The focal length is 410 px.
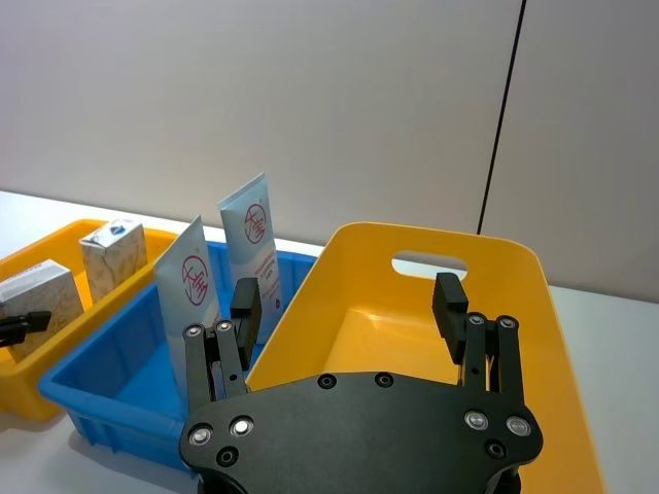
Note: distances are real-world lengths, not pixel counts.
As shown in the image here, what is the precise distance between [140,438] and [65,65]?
0.557 m

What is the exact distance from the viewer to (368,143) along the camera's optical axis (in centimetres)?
49.1

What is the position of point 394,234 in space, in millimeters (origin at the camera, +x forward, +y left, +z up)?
(413, -64, 11)

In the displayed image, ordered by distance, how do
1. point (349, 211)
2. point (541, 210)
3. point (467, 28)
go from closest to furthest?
point (467, 28), point (541, 210), point (349, 211)

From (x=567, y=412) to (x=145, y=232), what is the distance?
0.468m

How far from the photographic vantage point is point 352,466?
0.098 metres

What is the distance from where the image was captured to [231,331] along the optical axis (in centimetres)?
15.3

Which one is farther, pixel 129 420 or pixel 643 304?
pixel 643 304

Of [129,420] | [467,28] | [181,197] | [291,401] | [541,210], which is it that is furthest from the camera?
[181,197]

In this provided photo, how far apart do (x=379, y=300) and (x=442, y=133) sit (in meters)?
0.201

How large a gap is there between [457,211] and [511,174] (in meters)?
0.075

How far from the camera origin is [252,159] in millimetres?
563

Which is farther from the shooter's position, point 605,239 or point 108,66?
point 108,66

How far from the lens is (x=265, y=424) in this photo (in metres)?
0.108

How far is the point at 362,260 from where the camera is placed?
1.440ft

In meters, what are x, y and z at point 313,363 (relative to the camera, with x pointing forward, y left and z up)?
(0.361, 0.016, -0.106)

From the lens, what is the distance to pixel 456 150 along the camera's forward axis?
457 mm

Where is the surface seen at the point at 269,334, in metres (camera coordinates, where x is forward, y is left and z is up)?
(0.426, 0.066, -0.095)

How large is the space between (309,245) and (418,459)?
511 millimetres

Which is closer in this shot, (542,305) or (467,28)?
(542,305)

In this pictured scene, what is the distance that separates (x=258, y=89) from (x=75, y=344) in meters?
0.347

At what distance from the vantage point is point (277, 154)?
1.789 ft

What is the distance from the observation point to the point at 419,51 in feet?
1.375
